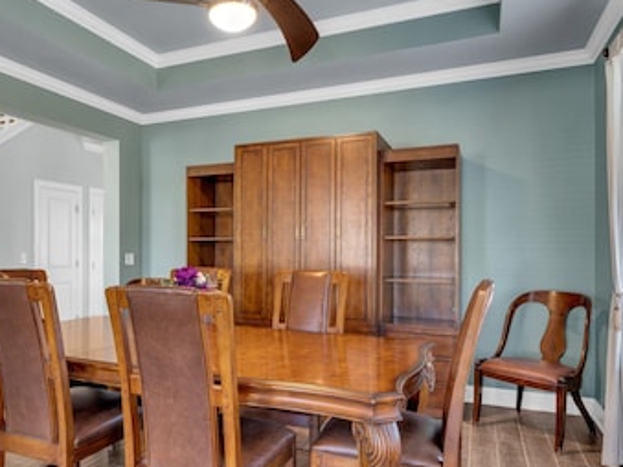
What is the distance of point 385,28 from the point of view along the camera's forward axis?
3.85 metres

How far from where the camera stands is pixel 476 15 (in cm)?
365

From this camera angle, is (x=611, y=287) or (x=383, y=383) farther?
(x=611, y=287)

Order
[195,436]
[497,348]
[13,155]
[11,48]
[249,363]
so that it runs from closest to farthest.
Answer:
[195,436] → [249,363] → [11,48] → [497,348] → [13,155]

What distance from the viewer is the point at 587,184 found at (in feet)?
13.2

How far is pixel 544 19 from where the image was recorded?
3.46 meters

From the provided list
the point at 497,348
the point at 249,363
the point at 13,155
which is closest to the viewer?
the point at 249,363

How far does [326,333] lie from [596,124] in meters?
2.58

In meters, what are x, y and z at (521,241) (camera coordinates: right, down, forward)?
(1.59, 0.07, 4.14)

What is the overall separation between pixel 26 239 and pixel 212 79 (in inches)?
122

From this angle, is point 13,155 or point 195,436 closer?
point 195,436

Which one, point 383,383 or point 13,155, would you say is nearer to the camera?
point 383,383

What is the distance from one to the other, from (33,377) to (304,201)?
260 cm

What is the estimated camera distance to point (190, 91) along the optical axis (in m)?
4.53

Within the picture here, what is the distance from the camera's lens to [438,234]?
4.28m

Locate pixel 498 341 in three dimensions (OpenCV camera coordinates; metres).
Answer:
(1.44, 0.86, 4.16)

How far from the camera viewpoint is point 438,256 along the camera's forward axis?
169 inches

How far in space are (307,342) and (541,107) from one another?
2796 millimetres

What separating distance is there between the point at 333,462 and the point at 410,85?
10.8 ft

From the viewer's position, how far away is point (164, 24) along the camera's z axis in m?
3.87

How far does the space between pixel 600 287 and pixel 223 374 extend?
3.23 meters

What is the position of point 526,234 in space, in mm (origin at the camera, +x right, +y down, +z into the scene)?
(1619, 17, 4127)

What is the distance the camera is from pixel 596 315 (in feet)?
12.6
